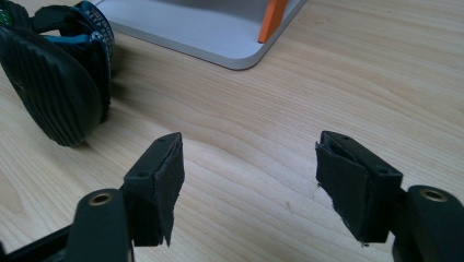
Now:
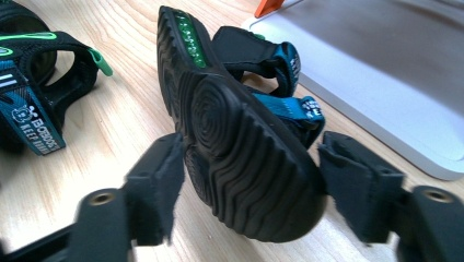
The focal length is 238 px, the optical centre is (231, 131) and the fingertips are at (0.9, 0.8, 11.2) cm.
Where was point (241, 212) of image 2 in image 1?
[52, 117]
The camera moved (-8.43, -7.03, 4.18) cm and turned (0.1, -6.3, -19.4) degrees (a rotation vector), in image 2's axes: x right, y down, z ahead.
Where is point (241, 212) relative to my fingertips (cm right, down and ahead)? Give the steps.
In image 1: (52, 117)
Lens distortion: small
Without the rotation = (52, 117) rotated by (-0.1, 6.3, 19.4) degrees = (103, 68)
Disparity in y = 68 - 212 = -144 px
Pixels from centre = 68 - 131 = -63 px
Depth = (focal length * move down - pixels from centre * move ahead) / disparity = (238 * (-7.03) - (-63) * 4.18) / (-144) = (-1673.14 - (-263.34)) / (-144) = -1409.8 / (-144) = 9.8 cm
Right of the camera = (x - centre x) * depth / focal length = (241 - 231) * 9.8 / 238 = 0.4 cm
Down from the camera = (y - centre y) * depth / focal length = (212 - 131) * 9.8 / 238 = 3.3 cm
Offset = (right, down, depth) - fingertips = (0.4, 3.3, 9.8) - (0.9, 0.8, 11.2) = (-0.5, 2.5, -1.4) cm
Between the fingers? no
